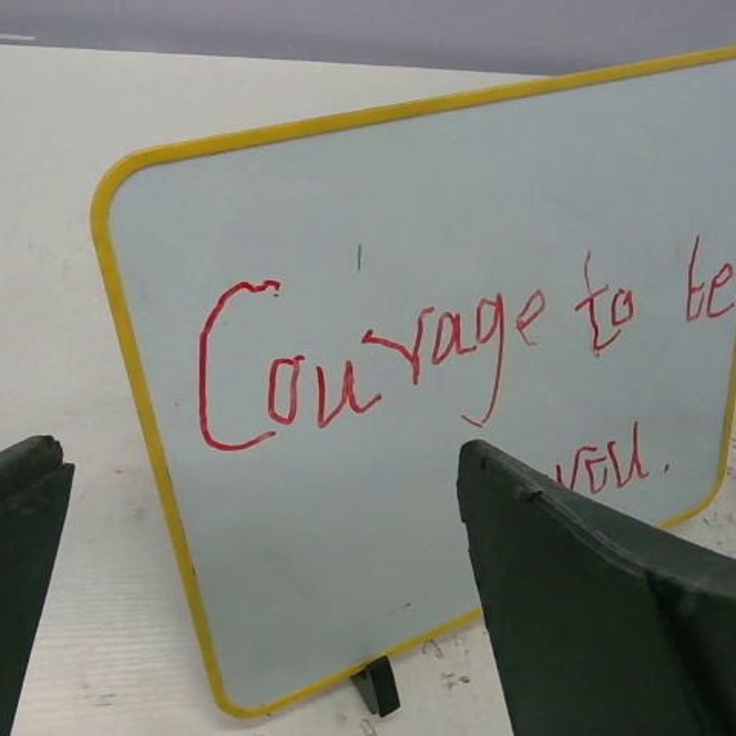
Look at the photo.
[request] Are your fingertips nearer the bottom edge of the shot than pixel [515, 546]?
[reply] no
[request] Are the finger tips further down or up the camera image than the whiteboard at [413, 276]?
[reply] down
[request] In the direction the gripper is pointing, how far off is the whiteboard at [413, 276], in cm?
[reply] approx. 13.3 cm
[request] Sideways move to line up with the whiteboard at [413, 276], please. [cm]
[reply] right: 6.0 cm
